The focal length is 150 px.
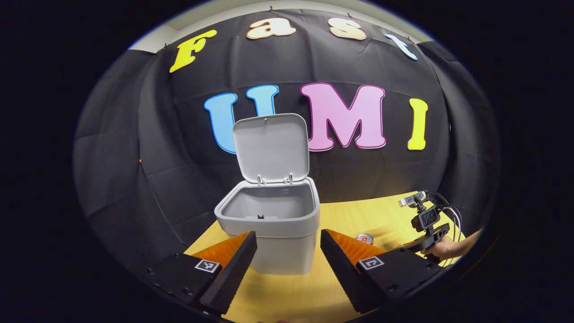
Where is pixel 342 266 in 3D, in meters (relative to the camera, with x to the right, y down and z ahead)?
(0.039, 0.081, 0.073)

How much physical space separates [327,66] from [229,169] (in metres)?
0.68

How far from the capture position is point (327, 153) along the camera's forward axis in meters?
0.58

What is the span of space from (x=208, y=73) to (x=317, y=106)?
0.51 meters

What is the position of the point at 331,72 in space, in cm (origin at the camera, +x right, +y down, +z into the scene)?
(17.2, -41.7, 42.8)

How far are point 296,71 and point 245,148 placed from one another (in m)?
0.40

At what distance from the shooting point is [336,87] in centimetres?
45.2

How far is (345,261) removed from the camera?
7.3 cm

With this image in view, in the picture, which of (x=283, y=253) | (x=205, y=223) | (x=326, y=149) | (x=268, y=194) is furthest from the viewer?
(x=205, y=223)

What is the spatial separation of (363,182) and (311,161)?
0.29 m

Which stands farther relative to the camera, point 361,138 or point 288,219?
point 361,138

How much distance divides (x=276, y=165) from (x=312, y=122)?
267 millimetres

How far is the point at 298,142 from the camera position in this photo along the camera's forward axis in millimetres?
359

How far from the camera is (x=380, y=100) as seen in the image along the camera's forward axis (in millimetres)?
436

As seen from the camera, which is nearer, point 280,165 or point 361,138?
point 280,165

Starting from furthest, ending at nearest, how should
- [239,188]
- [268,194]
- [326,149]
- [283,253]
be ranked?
[326,149]
[268,194]
[239,188]
[283,253]

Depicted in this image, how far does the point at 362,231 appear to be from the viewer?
47.3 centimetres

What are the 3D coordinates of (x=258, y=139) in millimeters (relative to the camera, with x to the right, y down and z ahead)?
(-72, -77, 356)

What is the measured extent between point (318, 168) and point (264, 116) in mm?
379

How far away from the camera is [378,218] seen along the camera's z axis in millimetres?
520

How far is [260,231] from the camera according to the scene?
0.21 meters

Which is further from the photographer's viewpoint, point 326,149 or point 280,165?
point 326,149

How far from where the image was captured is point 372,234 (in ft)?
1.44
